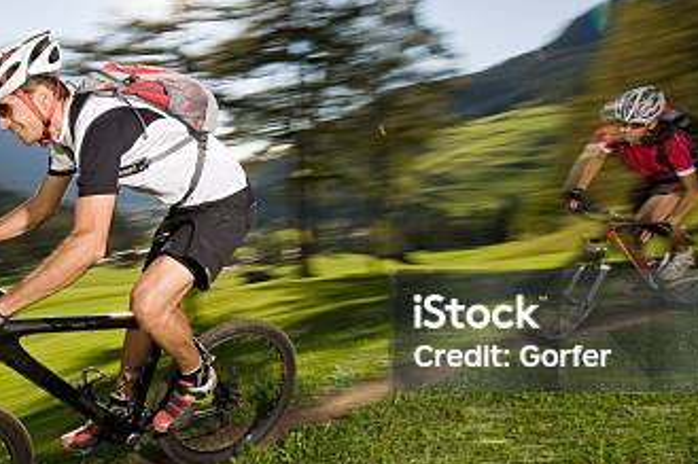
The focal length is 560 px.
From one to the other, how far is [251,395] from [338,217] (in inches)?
618

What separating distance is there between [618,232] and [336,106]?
10099mm

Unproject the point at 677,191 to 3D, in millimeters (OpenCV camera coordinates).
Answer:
(3983, -543, 7547)

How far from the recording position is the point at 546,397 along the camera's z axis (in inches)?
232

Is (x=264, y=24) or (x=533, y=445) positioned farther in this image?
(x=264, y=24)

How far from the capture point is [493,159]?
54.2 meters

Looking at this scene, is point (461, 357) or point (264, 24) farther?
point (264, 24)

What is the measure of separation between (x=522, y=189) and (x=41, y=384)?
3429 cm

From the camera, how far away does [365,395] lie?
20.3 feet

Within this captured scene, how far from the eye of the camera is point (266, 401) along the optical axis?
5.34 metres

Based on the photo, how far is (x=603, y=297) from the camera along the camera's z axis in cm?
845

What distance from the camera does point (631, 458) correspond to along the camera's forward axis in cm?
464

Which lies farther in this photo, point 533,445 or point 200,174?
point 533,445

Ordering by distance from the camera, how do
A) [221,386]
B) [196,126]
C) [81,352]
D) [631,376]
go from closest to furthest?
[196,126] < [221,386] < [631,376] < [81,352]

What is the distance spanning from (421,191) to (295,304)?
1048 centimetres

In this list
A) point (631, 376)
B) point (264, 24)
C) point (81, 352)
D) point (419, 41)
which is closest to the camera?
point (631, 376)

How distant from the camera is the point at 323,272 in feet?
77.9

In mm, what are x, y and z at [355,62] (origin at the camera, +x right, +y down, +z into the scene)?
(116, -5004, 16218)

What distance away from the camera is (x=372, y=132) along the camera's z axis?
56.9 ft

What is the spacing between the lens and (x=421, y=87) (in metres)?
19.0

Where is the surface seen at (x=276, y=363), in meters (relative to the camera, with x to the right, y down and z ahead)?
(-0.71, 1.22, 5.35)

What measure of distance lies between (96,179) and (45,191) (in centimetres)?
98

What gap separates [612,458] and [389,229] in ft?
58.1
